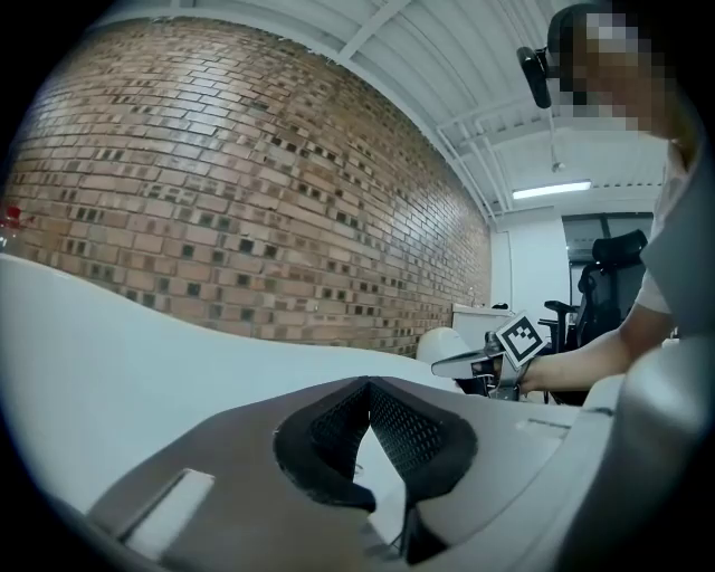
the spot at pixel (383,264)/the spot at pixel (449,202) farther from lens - The spot at pixel (449,202)
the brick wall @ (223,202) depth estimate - 465 mm
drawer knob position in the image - Drawer knob not found
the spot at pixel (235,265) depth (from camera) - 505 mm
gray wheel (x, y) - Not in this picture
